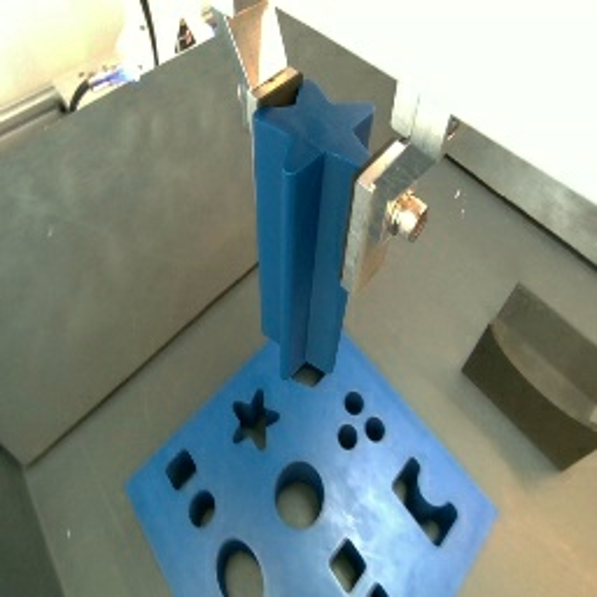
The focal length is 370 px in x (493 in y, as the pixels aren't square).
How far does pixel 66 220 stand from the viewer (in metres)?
0.363

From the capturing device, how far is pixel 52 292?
1.192 ft

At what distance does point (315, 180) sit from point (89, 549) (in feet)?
1.198

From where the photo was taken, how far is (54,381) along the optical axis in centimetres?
37.5

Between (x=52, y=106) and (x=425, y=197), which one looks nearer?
(x=425, y=197)

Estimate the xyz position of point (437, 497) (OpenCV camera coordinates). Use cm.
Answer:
(12.7, 12.9, 31.6)

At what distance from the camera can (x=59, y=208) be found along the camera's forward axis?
357mm

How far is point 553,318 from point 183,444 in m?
0.398

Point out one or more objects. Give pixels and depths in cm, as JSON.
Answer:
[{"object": "wide blue block", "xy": [246, 479], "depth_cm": 32.3}]

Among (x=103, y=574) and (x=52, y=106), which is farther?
(x=52, y=106)

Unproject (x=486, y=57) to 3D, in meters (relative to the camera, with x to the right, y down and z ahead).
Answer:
(0.037, -0.035, 0.069)

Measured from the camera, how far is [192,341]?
1.460 ft

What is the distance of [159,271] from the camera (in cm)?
42.3

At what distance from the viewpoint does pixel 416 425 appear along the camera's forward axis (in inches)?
13.57

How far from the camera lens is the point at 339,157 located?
115 mm

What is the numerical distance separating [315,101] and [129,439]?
1.178 feet

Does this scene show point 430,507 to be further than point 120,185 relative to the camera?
No

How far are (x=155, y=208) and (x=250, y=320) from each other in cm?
14.9
